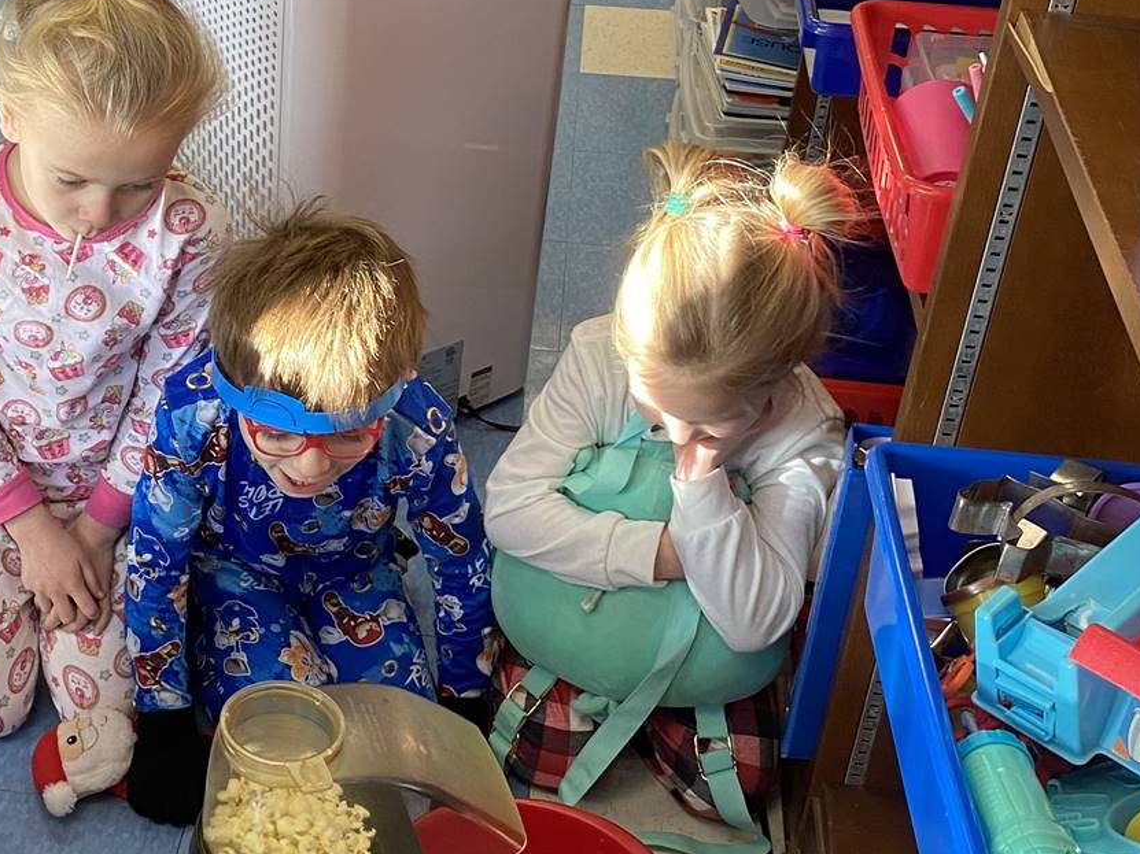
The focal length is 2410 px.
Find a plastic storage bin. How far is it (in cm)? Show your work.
Position in the image: (885, 132)
Edge pixels: (904, 4), (907, 287)
Apparent size = √((907 − 904)² + (287 − 4)²) = 283 px
Physical size ≈ 22.8 cm
Distance = focal length × physical size ÷ apparent size = 2410 × 22.8 ÷ 283 = 194.2 cm
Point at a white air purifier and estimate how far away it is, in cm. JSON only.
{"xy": [377, 0], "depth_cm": 220.7}
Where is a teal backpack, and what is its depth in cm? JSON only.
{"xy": [630, 650], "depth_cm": 203.6}
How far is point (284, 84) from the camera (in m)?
2.232
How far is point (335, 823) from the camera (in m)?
1.740
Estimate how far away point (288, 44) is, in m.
2.214
